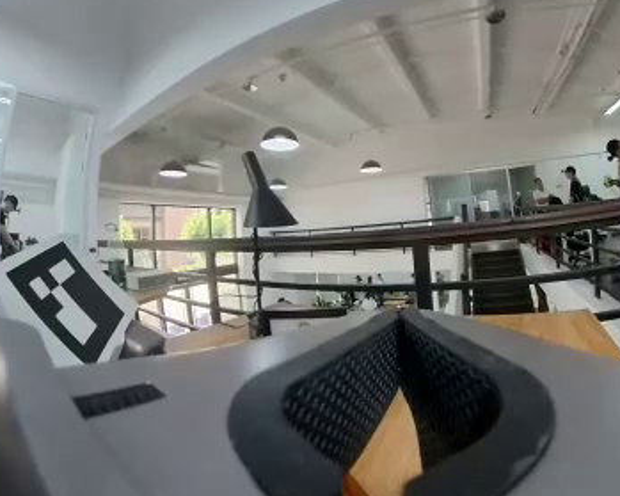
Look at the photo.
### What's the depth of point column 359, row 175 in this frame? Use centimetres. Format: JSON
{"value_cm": 623.5}

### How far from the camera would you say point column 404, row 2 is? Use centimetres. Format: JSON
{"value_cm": 91.3}

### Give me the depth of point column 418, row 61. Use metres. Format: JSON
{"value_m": 3.328}

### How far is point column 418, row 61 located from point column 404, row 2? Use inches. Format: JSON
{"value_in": 126.4}

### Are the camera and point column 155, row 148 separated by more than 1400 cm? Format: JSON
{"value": false}

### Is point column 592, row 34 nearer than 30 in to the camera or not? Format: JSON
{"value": false}

